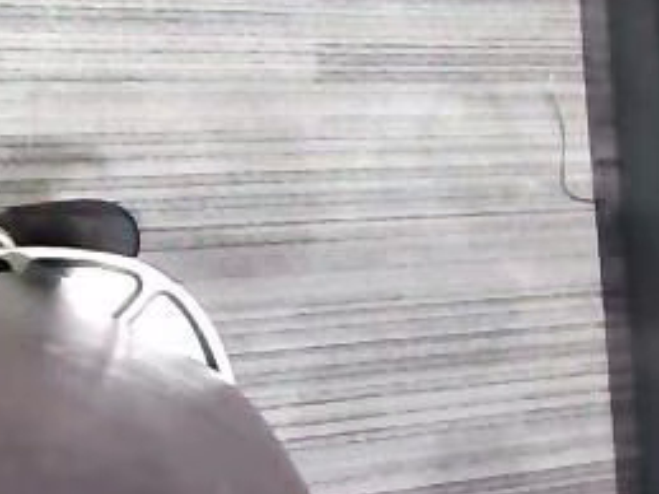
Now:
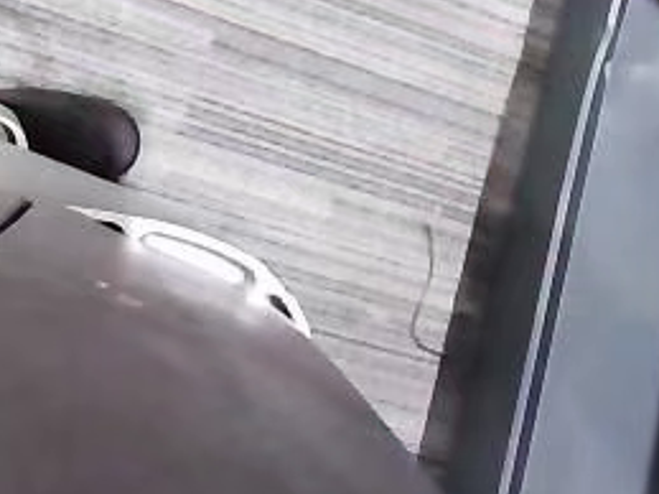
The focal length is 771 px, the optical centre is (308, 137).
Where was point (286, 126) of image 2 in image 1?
[403, 45]
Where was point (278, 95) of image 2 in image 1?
[388, 21]
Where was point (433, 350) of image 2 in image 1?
[586, 198]
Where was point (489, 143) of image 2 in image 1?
[575, 6]
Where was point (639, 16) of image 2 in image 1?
out of view
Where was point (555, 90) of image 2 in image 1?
out of view
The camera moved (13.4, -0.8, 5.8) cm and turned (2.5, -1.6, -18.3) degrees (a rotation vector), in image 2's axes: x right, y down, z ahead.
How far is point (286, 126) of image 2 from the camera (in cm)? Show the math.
Match in image 1: (403, 45)
Lens distortion: small
With the camera's turn undone = (403, 45) rotated by (-2.5, 1.6, 18.3) degrees = (443, 116)
Shift in x = 443 - 286 = 157 px
Pixels from centre = 443 - 308 = 135 px
Depth = (focal length * move right - pixels from centre * move ahead) / shift = (771 * 13.4 - 135 * 5.8) / 157 = (10331.4 - 783) / 157 = 9548.4 / 157 = 60.8 cm
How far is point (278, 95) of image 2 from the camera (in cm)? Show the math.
Match in image 1: (388, 21)
Lens distortion: small
With the camera's turn undone = (388, 21) rotated by (-2.5, 1.6, 18.3) degrees = (436, 89)
Shift in x = 436 - 278 = 158 px
Pixels from centre = 436 - 308 = 128 px
Depth = (focal length * move right - pixels from centre * move ahead) / shift = (771 * 13.4 - 128 * 5.8) / 158 = (10331.4 - 742.4) / 158 = 9589 / 158 = 60.7 cm
